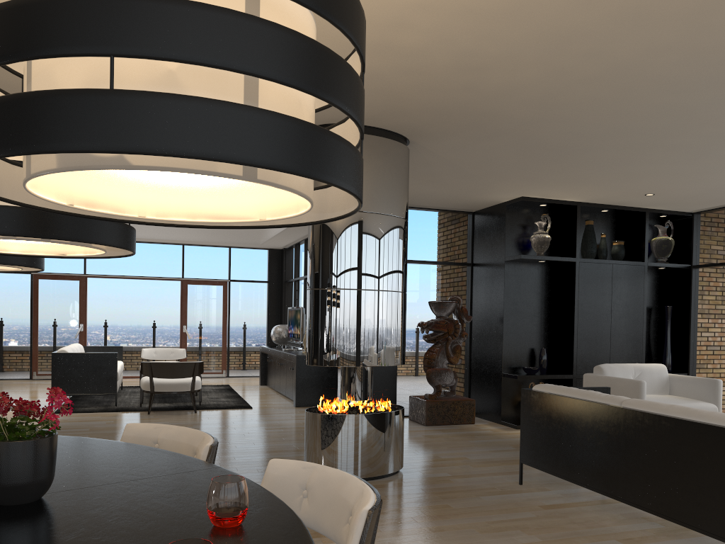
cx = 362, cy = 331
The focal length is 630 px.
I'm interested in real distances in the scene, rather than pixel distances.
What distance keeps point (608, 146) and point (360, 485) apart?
450 cm

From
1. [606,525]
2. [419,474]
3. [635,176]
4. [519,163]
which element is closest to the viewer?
[606,525]

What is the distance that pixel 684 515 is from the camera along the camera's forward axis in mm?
3360

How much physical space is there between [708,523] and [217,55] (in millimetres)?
3450

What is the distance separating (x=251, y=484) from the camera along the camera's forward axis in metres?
1.82

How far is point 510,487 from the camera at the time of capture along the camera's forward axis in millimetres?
4755

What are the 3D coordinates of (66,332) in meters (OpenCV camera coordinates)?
(-5.69, 0.01, 12.03)

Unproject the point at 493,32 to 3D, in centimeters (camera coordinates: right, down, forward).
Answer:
(67, -153, 320)

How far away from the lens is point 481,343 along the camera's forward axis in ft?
26.8

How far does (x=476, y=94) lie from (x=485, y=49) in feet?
2.24

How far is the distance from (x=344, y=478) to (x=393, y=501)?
2.65 meters

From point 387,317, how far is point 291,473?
3.04 metres

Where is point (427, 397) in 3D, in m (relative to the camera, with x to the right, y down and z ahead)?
(0.79, 0.79, 7.54)

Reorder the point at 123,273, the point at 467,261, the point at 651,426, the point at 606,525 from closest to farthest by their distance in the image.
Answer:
1. the point at 651,426
2. the point at 606,525
3. the point at 467,261
4. the point at 123,273

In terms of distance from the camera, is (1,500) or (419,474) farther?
(419,474)

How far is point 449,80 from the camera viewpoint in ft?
12.6

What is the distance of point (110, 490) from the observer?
1.72m

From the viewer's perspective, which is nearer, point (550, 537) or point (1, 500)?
point (1, 500)

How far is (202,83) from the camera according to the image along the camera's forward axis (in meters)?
0.72

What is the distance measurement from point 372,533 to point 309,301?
135 inches

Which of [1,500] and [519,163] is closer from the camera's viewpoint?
[1,500]

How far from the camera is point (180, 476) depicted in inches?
74.5

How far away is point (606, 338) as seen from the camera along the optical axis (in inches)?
305
